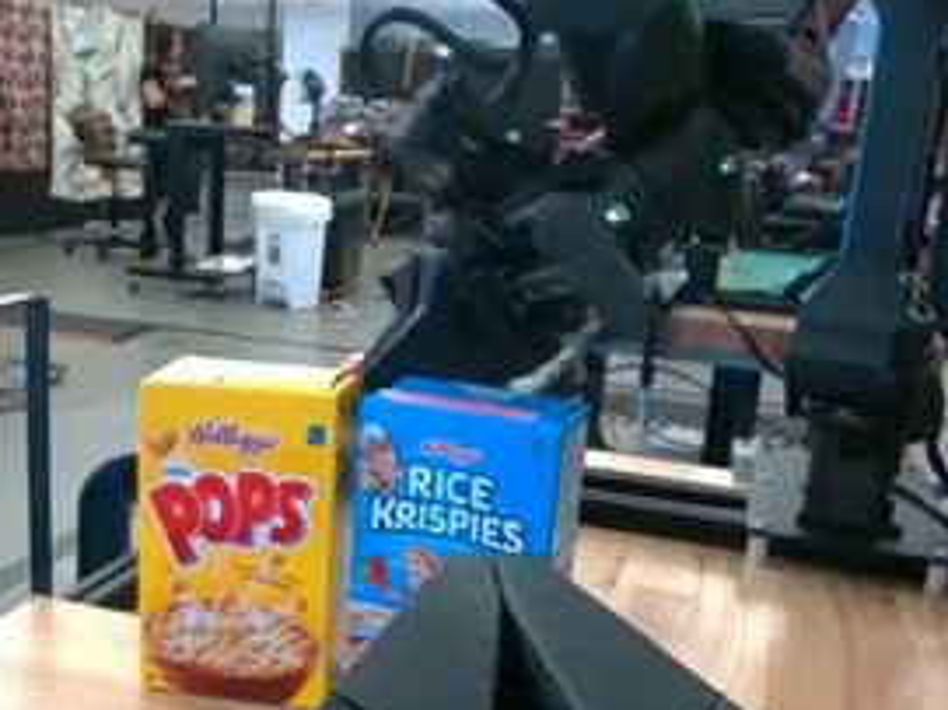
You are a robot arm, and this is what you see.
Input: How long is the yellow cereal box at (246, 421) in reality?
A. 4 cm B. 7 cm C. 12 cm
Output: C
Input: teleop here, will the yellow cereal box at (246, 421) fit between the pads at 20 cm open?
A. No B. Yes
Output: B
